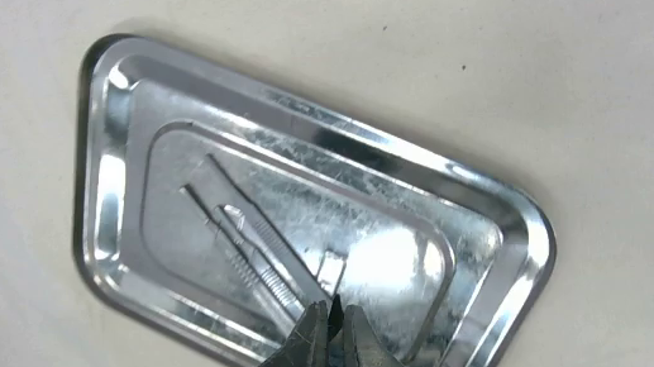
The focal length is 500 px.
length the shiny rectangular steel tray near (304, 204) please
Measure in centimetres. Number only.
25
